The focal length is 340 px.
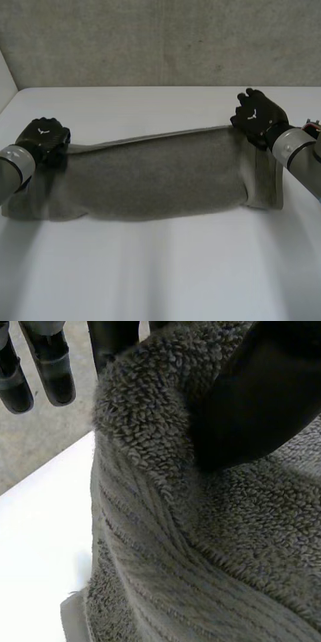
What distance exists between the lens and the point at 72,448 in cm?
57.0

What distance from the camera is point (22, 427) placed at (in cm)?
55.4

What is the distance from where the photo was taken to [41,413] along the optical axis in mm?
562

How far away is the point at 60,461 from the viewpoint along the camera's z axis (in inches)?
21.36

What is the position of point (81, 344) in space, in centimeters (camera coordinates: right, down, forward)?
(-12.9, -22.4, 56.5)

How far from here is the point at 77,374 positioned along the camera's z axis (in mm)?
573

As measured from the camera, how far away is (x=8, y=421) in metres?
0.543

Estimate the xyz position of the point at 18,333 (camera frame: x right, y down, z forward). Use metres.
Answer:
(-0.214, -0.223, 0.520)

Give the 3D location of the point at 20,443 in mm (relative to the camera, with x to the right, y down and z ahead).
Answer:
(-230, -61, 558)

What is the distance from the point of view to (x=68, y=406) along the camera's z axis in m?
0.578

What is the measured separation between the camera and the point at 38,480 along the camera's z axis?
52.0cm

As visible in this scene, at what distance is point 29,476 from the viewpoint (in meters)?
0.569
